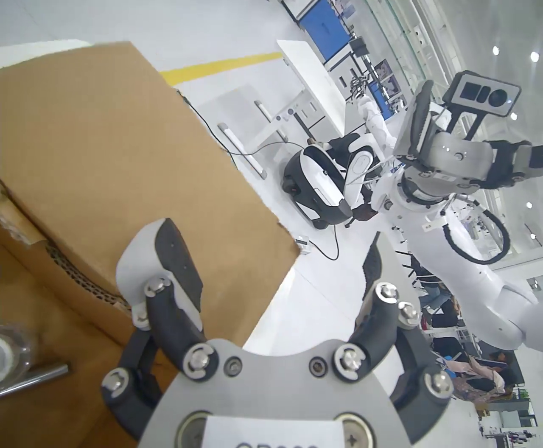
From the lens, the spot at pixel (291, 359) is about 6 cm away.
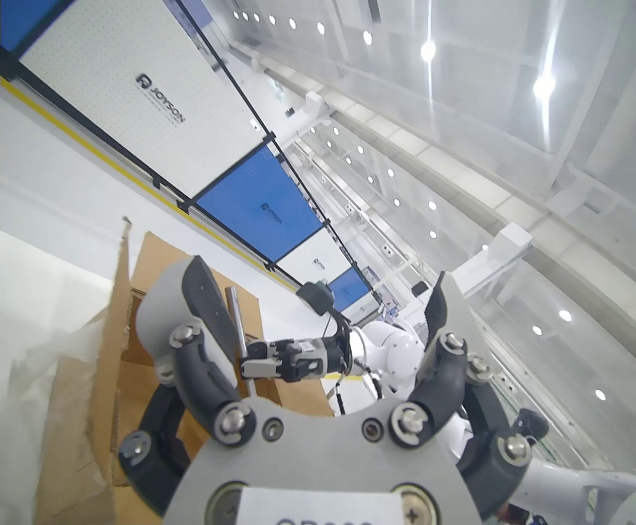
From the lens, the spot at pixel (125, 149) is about 184 cm away.
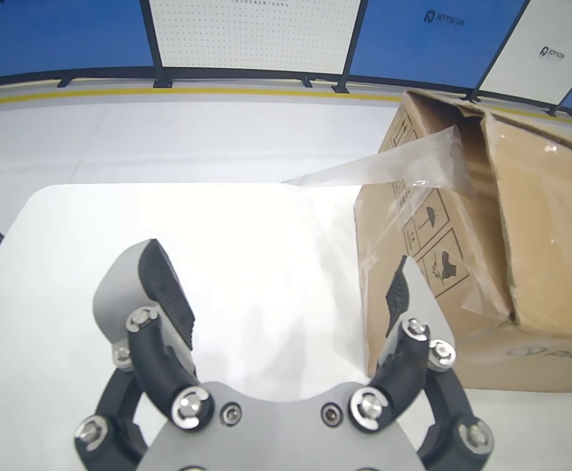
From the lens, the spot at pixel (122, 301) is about 8 cm away.
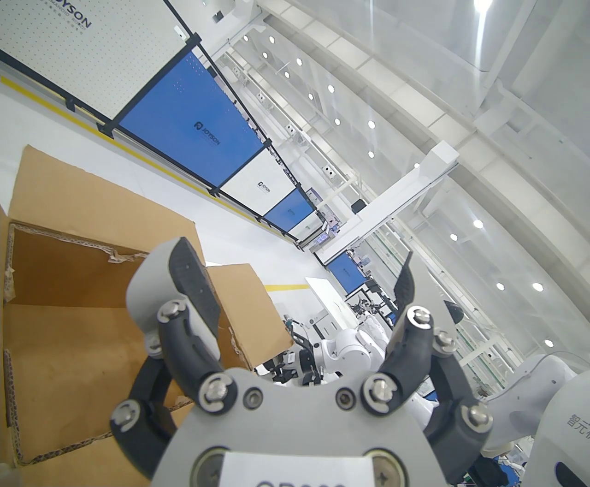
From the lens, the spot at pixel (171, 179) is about 244 cm away.
